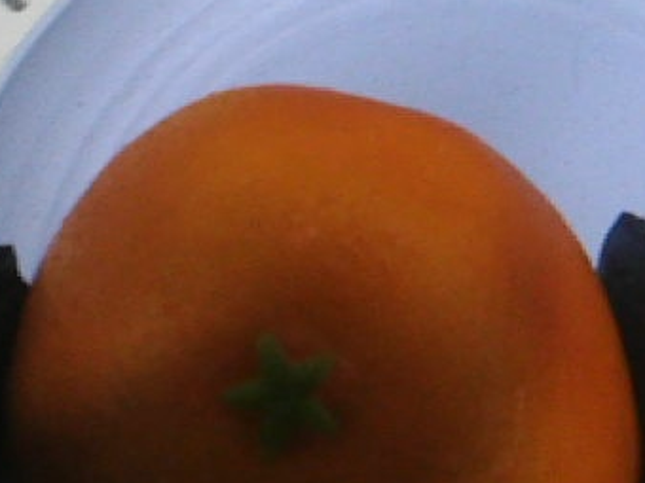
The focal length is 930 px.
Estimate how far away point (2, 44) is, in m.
0.23
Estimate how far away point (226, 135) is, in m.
0.10
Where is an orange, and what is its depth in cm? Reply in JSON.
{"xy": [321, 383], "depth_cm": 8.2}
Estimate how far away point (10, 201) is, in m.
0.20
